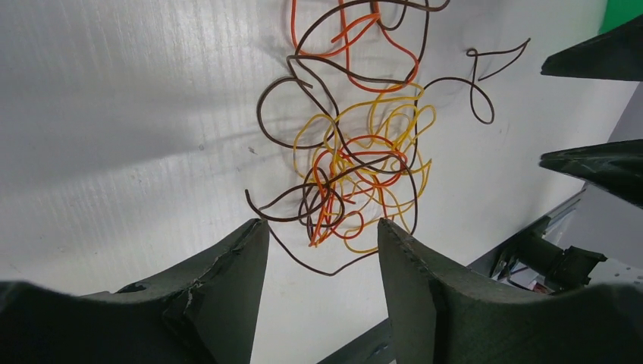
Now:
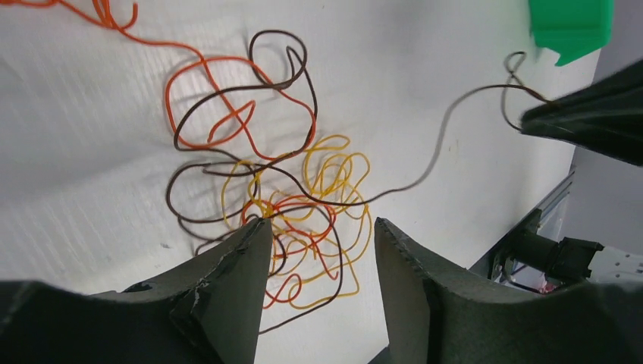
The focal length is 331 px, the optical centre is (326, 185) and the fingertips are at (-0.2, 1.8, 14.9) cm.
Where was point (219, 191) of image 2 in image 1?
[304, 124]
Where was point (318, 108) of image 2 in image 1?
[422, 58]
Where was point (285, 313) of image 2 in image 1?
[344, 255]
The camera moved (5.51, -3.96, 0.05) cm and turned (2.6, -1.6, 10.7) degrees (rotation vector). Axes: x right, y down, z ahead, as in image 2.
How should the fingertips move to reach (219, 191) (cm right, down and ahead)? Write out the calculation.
Same point in image 1: (304, 124)
Lens distortion: small
With the camera's turn undone = (304, 124) rotated by (-2.6, 1.6, -10.7) degrees = (304, 144)
Parallax in x = 304 - 219 = 85 px
Pixels from centre = 304 - 326 = -22 px
Depth = (focal length * move right - pixels from centre * move ahead) / parallax = (331 * 5.51 - (-22) * 0.05) / 85 = (1823.81 - (-1.1)) / 85 = 1824.91 / 85 = 21.5 cm
Right of the camera = (x - centre x) * depth / focal length = (219 - 326) * 21.5 / 331 = -7.0 cm
Down from the camera = (y - centre y) * depth / focal length = (191 - 185) * 21.5 / 331 = 0.4 cm
Offset = (right, down, depth) - fingertips = (-7.0, 0.4, 21.5) - (-0.2, 1.8, 14.9) = (-6.8, -1.4, 6.6) cm
Is that point where the fingertips would close? no
